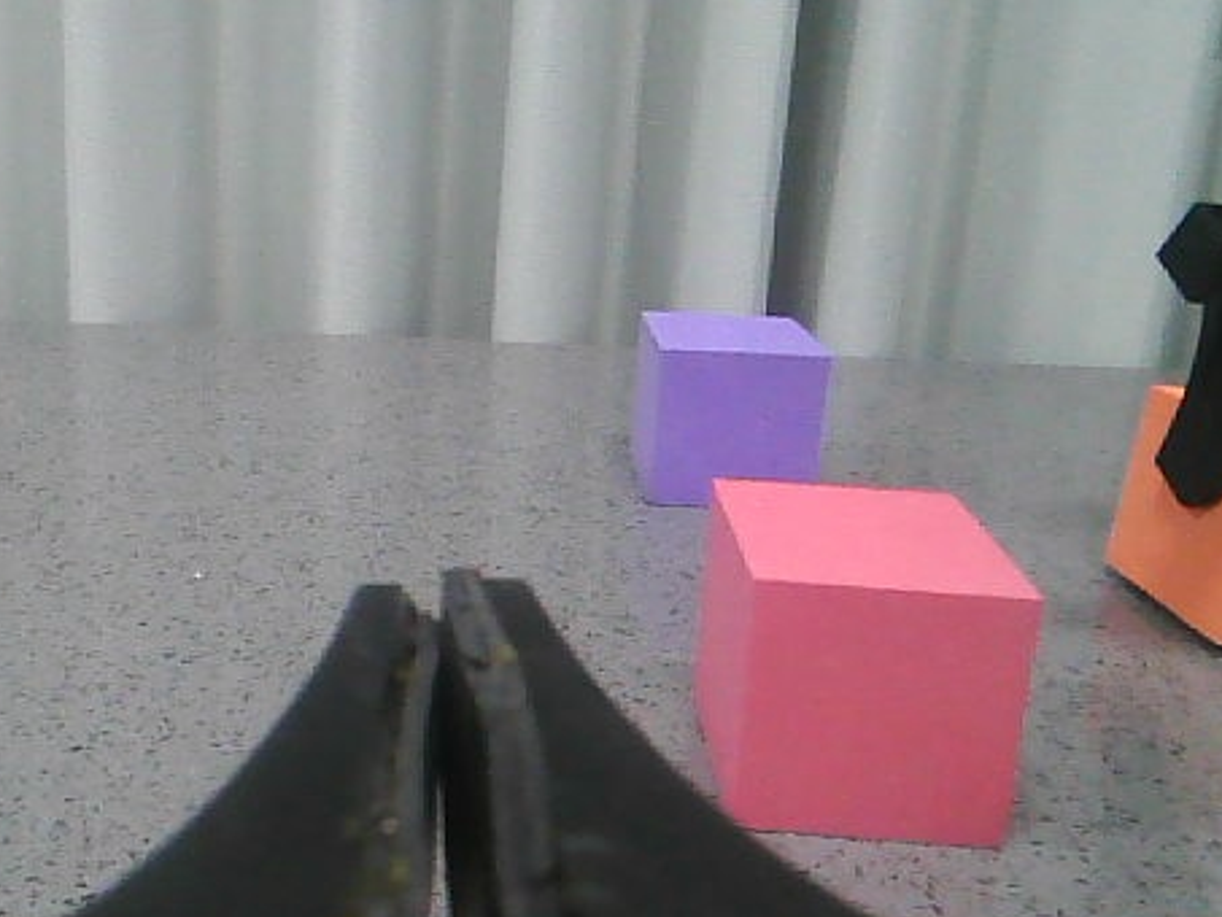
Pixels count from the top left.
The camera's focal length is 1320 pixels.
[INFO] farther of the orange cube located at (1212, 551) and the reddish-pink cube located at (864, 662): orange cube
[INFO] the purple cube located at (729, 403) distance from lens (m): 0.478
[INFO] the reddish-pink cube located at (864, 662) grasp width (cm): 8.1
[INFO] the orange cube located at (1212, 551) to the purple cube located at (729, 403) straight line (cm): 15.5
